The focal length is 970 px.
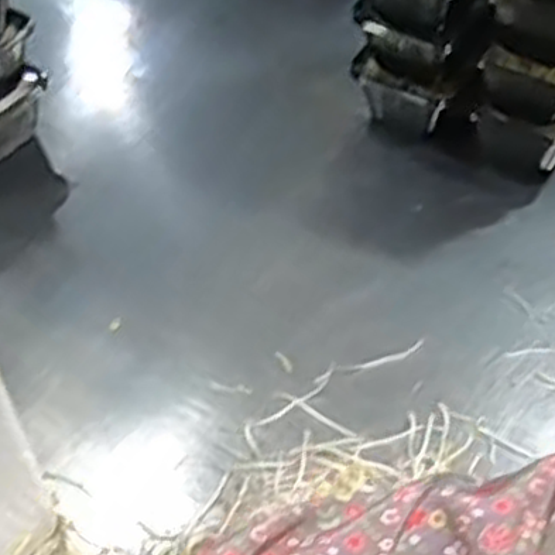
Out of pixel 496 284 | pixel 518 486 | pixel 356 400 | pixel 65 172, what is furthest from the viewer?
pixel 65 172

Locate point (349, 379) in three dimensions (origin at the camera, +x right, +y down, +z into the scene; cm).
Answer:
(6.3, 8.9, 83.8)

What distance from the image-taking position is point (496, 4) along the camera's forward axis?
0.93 metres

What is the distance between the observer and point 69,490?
30.54 inches

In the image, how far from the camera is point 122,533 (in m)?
0.75

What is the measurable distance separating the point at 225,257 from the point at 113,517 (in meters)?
0.29

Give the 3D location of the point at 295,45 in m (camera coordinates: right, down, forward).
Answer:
(0.026, -0.293, 1.278)

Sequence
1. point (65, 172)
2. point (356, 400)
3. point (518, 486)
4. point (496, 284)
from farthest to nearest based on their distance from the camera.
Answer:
point (65, 172) → point (496, 284) → point (356, 400) → point (518, 486)

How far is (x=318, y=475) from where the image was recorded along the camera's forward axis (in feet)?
2.54

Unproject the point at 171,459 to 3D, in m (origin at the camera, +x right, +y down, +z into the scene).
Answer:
(-0.086, 0.150, 0.802)

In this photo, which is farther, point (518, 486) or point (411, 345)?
point (411, 345)

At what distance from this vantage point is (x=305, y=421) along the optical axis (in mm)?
810

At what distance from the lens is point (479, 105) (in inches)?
38.78

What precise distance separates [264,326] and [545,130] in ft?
1.14

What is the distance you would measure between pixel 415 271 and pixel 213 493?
11.42 inches

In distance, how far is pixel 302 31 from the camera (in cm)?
128.0

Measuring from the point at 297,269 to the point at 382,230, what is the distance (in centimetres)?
10.5

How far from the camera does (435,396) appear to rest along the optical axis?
2.708ft

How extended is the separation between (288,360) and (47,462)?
0.718 feet

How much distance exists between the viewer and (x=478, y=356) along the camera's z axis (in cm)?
85.5

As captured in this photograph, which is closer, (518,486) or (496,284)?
(518,486)

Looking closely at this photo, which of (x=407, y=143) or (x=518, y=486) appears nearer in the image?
(x=518, y=486)

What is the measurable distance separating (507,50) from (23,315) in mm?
513
